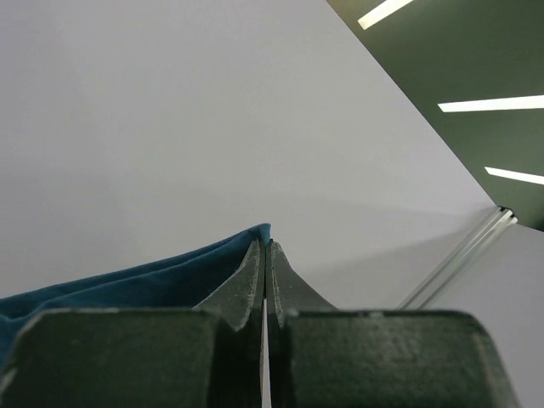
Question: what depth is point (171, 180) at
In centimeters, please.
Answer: 52.4 centimeters

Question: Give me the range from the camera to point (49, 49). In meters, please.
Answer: 0.462 meters

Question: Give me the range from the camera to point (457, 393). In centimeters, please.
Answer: 2.9 centimeters

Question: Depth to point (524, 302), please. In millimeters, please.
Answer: 500 millimeters

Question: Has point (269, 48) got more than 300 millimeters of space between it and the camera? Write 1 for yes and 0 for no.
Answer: 1

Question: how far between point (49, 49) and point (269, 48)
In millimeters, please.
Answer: 315 millimeters

